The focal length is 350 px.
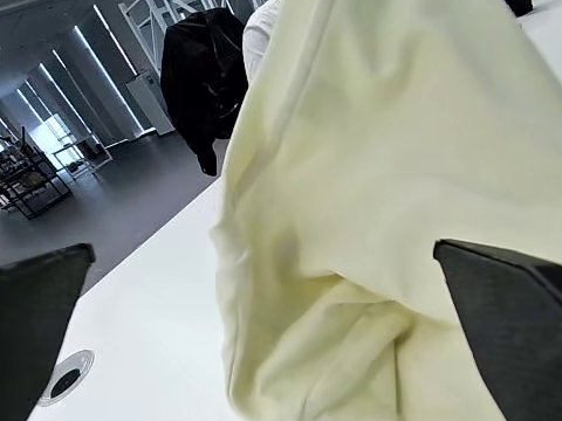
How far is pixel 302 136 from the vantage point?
0.150 meters

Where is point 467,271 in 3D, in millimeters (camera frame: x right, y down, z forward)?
(43, 14, 80)

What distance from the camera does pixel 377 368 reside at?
18.1 centimetres

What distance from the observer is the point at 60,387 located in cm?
35.2

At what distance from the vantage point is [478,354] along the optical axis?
7.6 cm

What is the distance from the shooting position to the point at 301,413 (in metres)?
0.160

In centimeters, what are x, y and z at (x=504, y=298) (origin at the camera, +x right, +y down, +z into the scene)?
(4.4, 1.7, 6.7)

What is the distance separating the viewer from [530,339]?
60 millimetres

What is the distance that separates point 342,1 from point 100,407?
34.2 cm

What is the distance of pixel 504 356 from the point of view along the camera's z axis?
6.8 centimetres

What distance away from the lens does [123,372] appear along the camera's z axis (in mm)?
326

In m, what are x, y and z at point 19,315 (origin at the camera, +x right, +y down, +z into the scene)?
(-0.051, 0.021, 0.069)

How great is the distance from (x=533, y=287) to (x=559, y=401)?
19mm

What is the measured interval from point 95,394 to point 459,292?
13.73 inches

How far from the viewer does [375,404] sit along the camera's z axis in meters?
0.172
